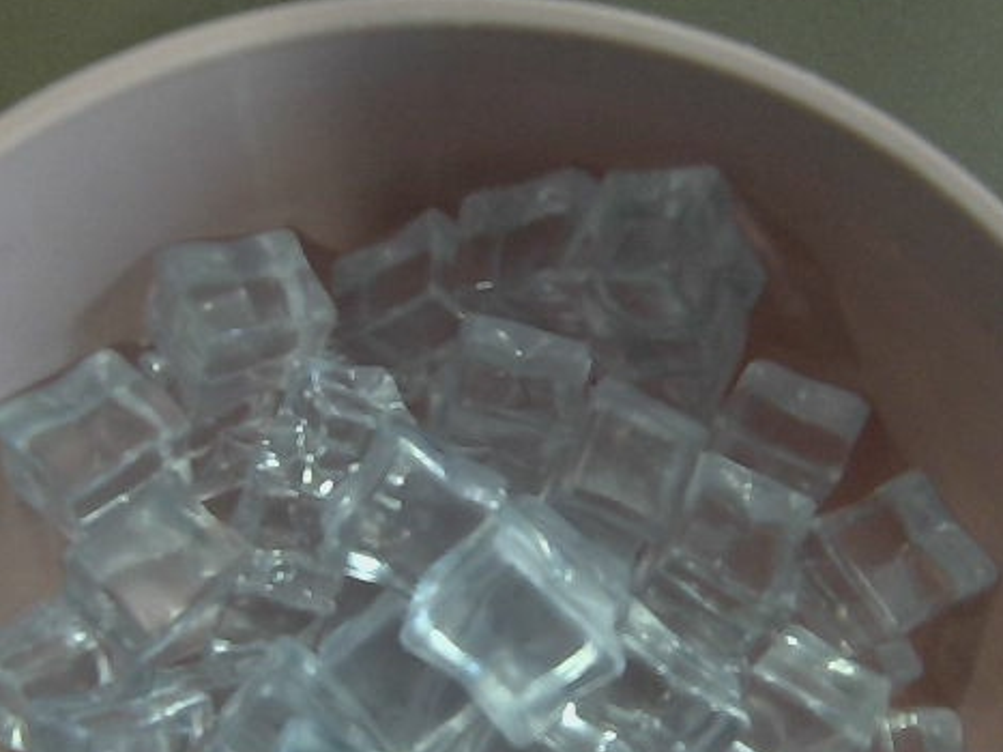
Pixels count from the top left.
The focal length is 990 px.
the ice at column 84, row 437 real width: 29 mm.
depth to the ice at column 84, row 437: 164 mm.
